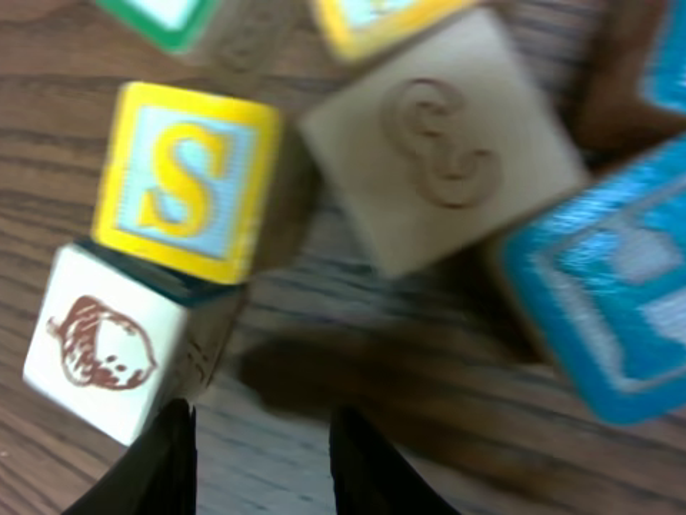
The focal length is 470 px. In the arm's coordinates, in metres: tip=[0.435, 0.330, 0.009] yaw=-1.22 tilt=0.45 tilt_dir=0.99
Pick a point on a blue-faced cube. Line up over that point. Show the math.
Blue-faced cube: at (616, 266)
Where the gripper would land: (291, 399)
Offset right in the image ≈ 0.053 m
Offset up in the image ≈ 0.035 m
Image right, in the arm's axes = (cos(yaw), sin(yaw)) = (cos(-1.22), sin(-1.22)) = (0.344, -0.939)
Image up, in the arm's axes = (-sin(yaw), cos(yaw)) = (0.939, 0.344)
Move = offset right × image right + offset up × image up = 0.053 × (0.344, -0.939) + 0.035 × (0.939, 0.344) = (0.051, -0.038) m
Goal = tip + move = (0.435, 0.330) + (0.051, -0.038) = (0.486, 0.292) m
Length of the move = √(0.051² + (-0.038)²) = 0.064 m
Lined up to begin with (within 0.02 m)? 0.064 ≥ 0.02, so no
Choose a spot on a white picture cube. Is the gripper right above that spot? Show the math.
White picture cube: at (442, 149)
Where the gripper would land: (291, 399)
Offset right in the image ≈ 0.031 m
Offset up in the image ≈ 0.052 m
Image right, in the arm's axes = (cos(yaw), sin(yaw)) = (cos(-1.22), sin(-1.22)) = (0.344, -0.939)
Image up, in the arm's axes = (-sin(yaw), cos(yaw)) = (0.939, 0.344)
Move = offset right × image right + offset up × image up = 0.031 × (0.344, -0.939) + 0.052 × (0.939, 0.344) = (0.059, -0.011) m
Goal = tip + move = (0.435, 0.330) + (0.059, -0.011) = (0.494, 0.319) m
Length of the move = √(0.059² + (-0.011)²) = 0.060 m
Lined up (within 0.02 m)? 0.060 ≥ 0.02, so no
